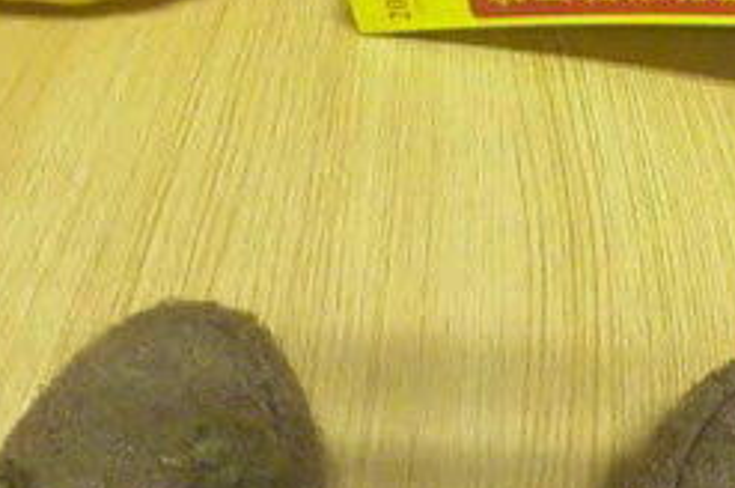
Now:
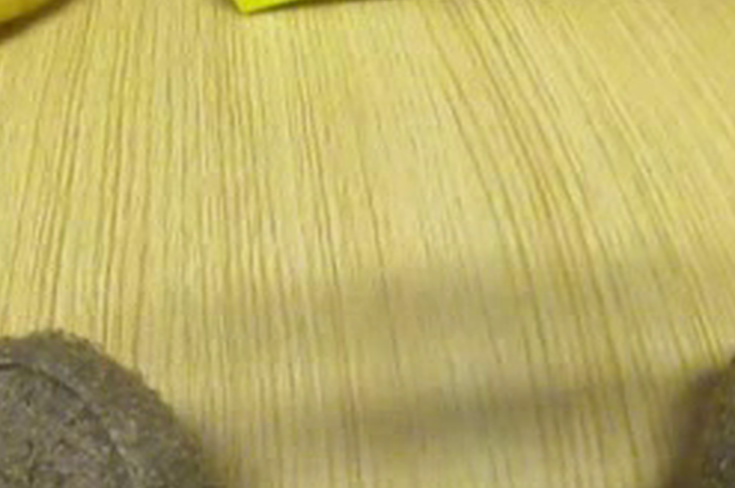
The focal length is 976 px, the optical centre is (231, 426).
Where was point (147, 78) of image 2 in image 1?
[265, 71]
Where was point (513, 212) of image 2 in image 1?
[545, 250]
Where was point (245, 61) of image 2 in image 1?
[353, 74]
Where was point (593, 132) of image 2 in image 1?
[629, 194]
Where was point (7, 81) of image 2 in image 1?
[144, 46]
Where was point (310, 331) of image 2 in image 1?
[355, 306]
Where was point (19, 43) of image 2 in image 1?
[160, 14]
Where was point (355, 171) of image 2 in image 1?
[424, 186]
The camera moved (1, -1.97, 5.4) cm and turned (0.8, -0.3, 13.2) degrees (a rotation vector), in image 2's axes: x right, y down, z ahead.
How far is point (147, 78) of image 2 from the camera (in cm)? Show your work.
In image 1: (265, 71)
Lens distortion: too large to triangulate
Depth by eye ≈ 33.2 cm
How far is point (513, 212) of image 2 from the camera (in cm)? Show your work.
In image 1: (545, 250)
Lens distortion: too large to triangulate
Depth by eye ≈ 26.9 cm
